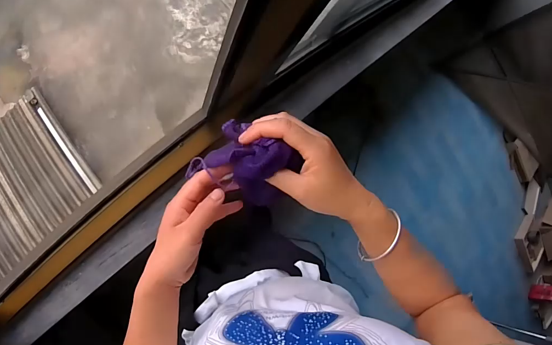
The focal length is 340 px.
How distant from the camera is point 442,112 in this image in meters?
1.93

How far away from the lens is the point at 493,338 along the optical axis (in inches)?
9.85

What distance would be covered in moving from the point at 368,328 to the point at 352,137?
1.42 meters

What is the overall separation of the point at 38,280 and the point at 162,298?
0.41m

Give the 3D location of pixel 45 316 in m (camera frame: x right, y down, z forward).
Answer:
(-0.473, 0.300, 0.536)

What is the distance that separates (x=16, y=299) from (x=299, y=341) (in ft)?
1.96

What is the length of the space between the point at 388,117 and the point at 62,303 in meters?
1.65

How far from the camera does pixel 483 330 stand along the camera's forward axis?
0.898 feet

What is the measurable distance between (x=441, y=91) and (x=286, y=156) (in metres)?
1.99

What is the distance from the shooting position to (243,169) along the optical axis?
326 millimetres

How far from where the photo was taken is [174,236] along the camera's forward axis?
0.32 metres

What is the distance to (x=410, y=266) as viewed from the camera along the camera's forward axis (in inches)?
14.65

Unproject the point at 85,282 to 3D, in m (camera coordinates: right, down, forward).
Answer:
(-0.385, 0.223, 0.586)

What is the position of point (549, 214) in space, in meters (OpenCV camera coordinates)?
(2.283, 0.300, 2.094)

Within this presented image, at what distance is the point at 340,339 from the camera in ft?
0.88

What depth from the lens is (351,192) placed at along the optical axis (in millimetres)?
336

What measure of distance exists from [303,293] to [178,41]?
554.0 centimetres

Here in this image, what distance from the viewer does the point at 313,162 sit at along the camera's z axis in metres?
0.32
